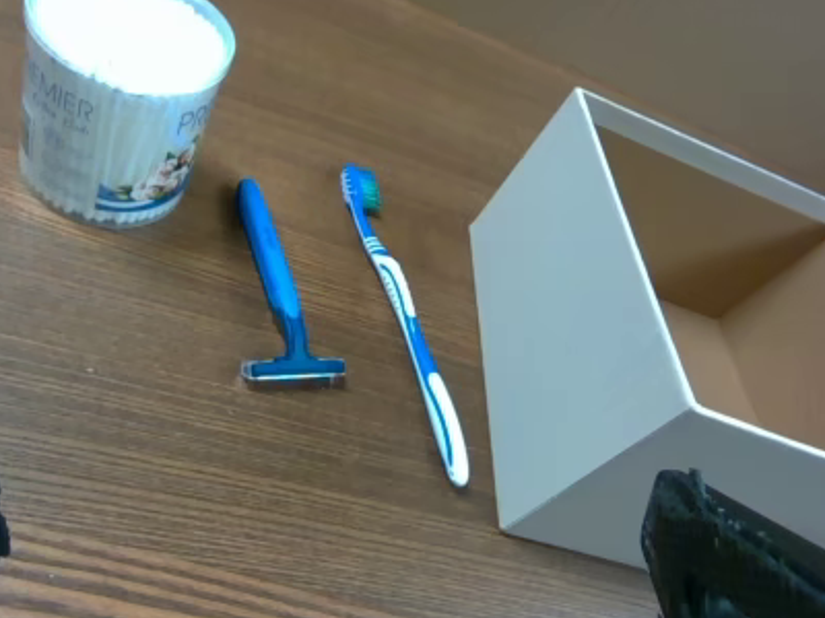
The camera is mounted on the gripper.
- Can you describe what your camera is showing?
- I see a wooden surface with a round clear container of white contents, a razor, a toothbrush and an open box, with a dark object at the lower right edge.
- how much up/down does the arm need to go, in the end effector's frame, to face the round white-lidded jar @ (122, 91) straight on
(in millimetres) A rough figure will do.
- 24 millimeters up.
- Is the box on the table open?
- Yes, the box is open and you can see inside it.
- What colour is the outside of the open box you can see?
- White or light grey.
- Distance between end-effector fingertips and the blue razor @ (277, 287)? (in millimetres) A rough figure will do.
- About 197 millimeters.
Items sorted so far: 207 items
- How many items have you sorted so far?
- 207 items.
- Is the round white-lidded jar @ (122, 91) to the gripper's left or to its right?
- Left.
